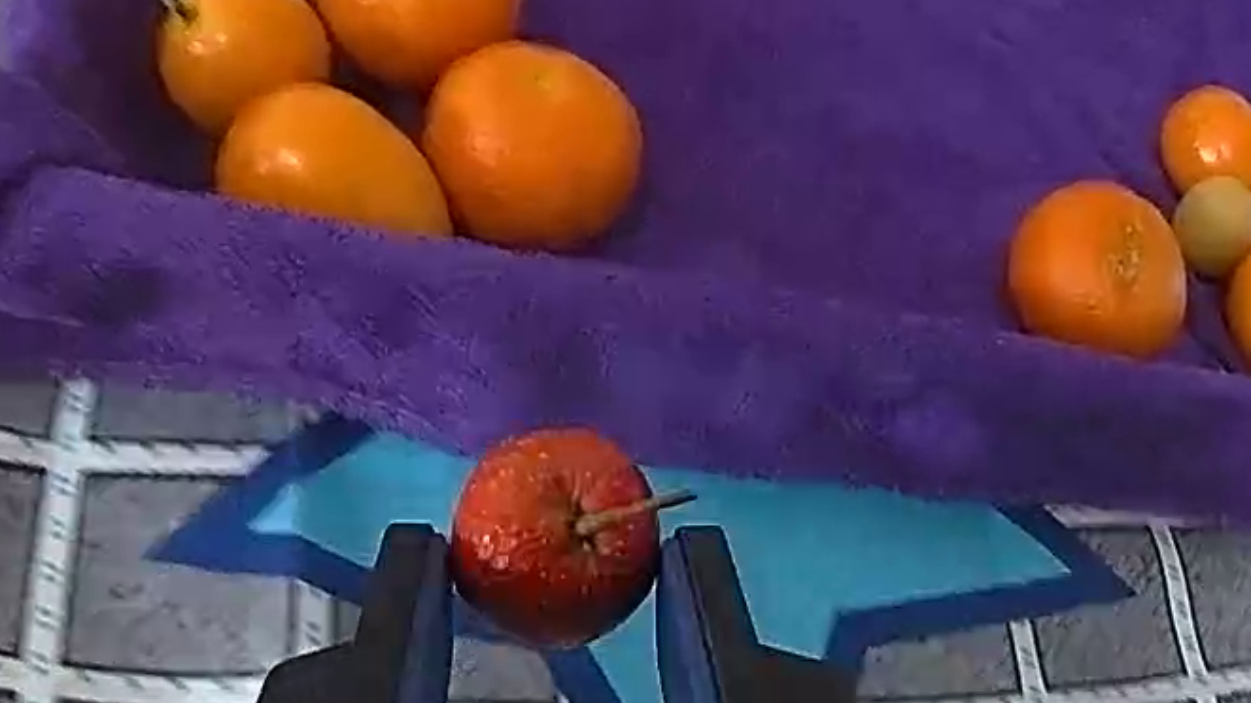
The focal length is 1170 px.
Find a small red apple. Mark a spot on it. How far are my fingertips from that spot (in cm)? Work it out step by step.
Where the fingertips would meet: pixel (548, 569), depth ≈ 13.1 cm
Small red apple: pixel (552, 518), depth ≈ 11.2 cm
Forward = object depth − fingertip depth = 11.2 − 13.1 = -1.9 cm
Right of the fingertips ≈ 0.0 cm
Down from the fingertips ≈ -1.0 cm
Straight-line distance = √(forward² + right² + down²) = √((-1.9)² + 0.0² + (-1.0)²) = 2.1 cm
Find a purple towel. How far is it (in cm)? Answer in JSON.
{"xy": [868, 14], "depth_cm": 29.5}
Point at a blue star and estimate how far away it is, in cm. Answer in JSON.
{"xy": [847, 569], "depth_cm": 19.6}
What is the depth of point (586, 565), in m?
0.111
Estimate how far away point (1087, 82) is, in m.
0.302
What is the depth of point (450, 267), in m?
0.173
